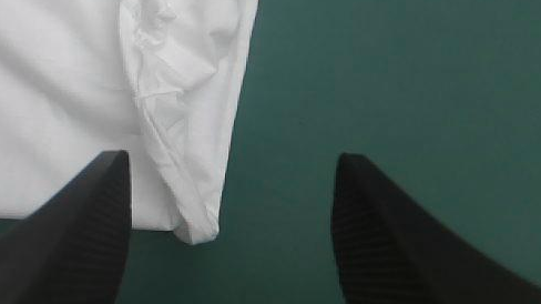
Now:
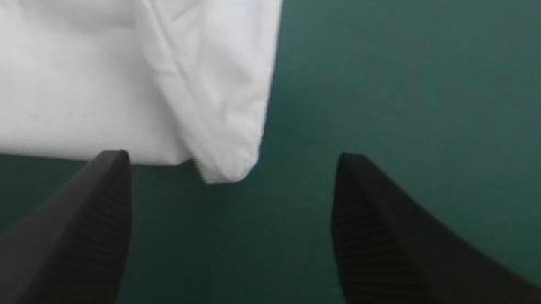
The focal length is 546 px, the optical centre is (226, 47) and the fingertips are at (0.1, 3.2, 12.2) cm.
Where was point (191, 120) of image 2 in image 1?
[183, 195]
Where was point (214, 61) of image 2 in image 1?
[190, 162]
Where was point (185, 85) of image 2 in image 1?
[178, 173]
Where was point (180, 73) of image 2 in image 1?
[174, 165]
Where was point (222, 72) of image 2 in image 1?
[195, 170]
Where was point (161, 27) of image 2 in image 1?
[159, 135]
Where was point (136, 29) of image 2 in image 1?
[143, 137]
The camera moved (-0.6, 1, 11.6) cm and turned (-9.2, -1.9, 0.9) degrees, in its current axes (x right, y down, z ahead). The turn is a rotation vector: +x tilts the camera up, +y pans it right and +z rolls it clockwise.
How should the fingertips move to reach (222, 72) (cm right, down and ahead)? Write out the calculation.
Same point in image 1: (195, 170)
Lens distortion: small
Without the rotation = (195, 170) rotated by (9.2, 1.9, -0.9) degrees = (215, 81)
Disparity in y = 81 - 72 = 9 px, too small to triangulate
Depth by eye ≈ 21.7 cm
Right of the camera = (x - centre x) · depth / focal length = (222 - 226) · 21.7 / 546 = -0.2 cm
Down from the camera = (y - centre y) · depth / focal length = (72 - 47) · 21.7 / 546 = 1.0 cm
From the fingertips = (right, down, depth) - fingertips = (-0.2, 1.0, 21.7) - (0.1, 3.2, 12.2) = (-0.3, -2.2, 9.5) cm
Between the fingers? no
